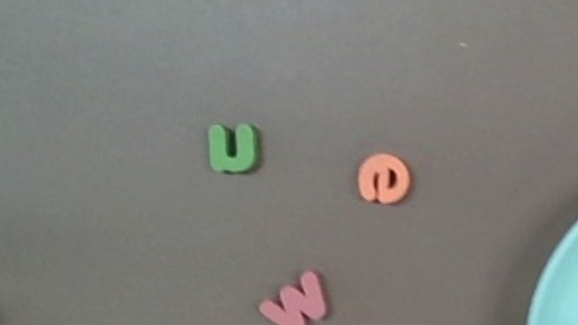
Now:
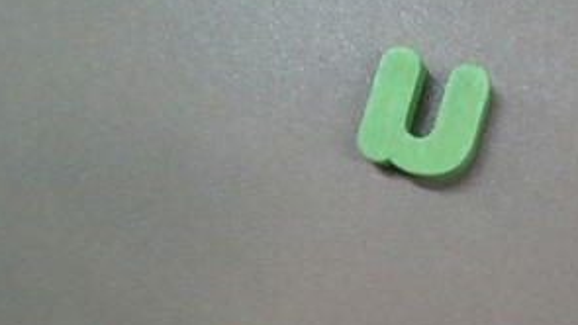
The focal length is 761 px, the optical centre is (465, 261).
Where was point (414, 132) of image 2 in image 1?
[231, 155]
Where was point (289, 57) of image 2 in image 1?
[173, 139]
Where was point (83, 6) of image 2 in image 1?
[83, 143]
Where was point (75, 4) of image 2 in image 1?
[79, 143]
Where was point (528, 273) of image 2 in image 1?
[292, 194]
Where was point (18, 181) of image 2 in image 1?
[84, 221]
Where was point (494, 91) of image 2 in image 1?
[258, 130]
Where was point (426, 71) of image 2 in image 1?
[228, 129]
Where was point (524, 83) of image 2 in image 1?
[266, 122]
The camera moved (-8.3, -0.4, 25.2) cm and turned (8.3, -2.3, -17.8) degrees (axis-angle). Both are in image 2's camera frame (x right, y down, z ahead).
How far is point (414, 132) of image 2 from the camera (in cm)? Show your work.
In image 1: (231, 155)
Lens distortion: small
Corrected for the turn = (231, 155) rotated by (-8.3, 2.3, 17.8) degrees = (293, 205)
Disparity in x = 293 − 414 = -121 px
Pixels from centre = 293 − 465 = -172 px
Depth = (focal length × move right − pixels from centre × move ahead) ÷ disparity = (761 × (-8.3) − (-172) × 25.2) ÷ (-121) = (-6316.3 − (-4334.4)) ÷ (-121) = -1981.9 ÷ (-121) = 16.4 cm
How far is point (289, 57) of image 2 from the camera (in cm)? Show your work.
In image 1: (173, 139)
Lens distortion: small
Corrected for the turn = (173, 139) rotated by (-8.3, 2.3, 17.8) degrees = (245, 174)
Disparity in y = 174 − 57 = 117 px
Pixels from centre = 174 − 261 = -87 px
Depth = (focal length × move down − pixels from centre × move ahead) ÷ disparity = (761 × (-0.4) − (-87) × 25.2) ÷ 117 = (-304.4 − (-2192.4)) ÷ 117 = 1888 ÷ 117 = 16.1 cm
